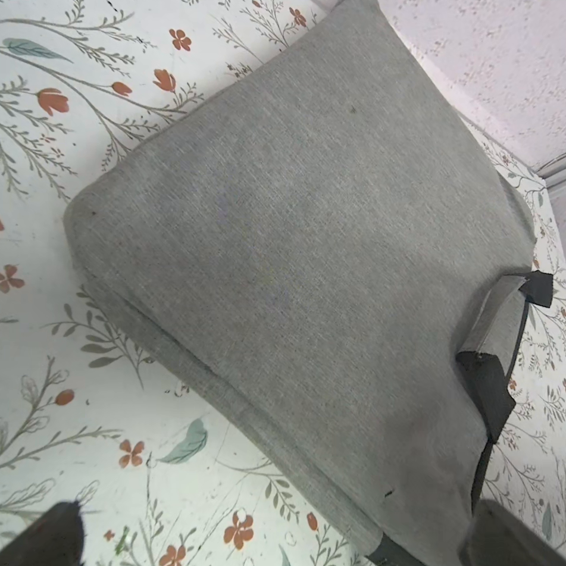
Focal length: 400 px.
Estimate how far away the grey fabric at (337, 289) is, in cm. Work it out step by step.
Real size ≈ 27.7 cm
Endpoints: (202, 105), (473, 473)
Size in pixels = √((473 - 202)² + (473 - 105)²) = 457 px
Distance from the camera = focal length × real size / size in pixels = 400 × 27.7 / 457 = 24.2 cm
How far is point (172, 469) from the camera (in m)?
0.19
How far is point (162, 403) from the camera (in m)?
0.19
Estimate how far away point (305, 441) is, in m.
0.20
